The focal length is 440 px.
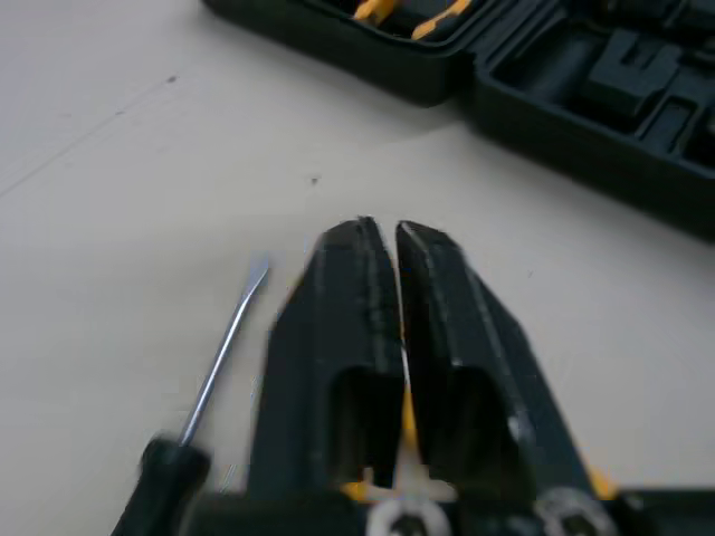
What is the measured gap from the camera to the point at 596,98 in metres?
0.20

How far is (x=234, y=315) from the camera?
0.18 m

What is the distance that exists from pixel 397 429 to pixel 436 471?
0.042 ft

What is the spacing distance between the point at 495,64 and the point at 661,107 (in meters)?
0.08

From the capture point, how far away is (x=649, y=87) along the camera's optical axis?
0.20m

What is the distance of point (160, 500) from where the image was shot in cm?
13.6

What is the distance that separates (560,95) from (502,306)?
18.1cm

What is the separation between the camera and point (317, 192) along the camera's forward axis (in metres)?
0.22

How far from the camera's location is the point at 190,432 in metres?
0.16

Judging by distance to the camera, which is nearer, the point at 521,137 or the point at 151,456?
the point at 151,456

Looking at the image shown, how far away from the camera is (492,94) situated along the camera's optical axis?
0.646 feet

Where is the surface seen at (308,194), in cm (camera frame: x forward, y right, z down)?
(21.9, -2.5, -3.6)

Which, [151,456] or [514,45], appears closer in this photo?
[151,456]

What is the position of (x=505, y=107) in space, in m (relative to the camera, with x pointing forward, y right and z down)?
(0.197, 0.066, -0.072)

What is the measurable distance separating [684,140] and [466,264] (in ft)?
0.54

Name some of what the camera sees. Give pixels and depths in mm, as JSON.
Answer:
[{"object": "black-handled screwdriver", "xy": [221, 355], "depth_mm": 173}]

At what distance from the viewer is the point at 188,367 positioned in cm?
17.2
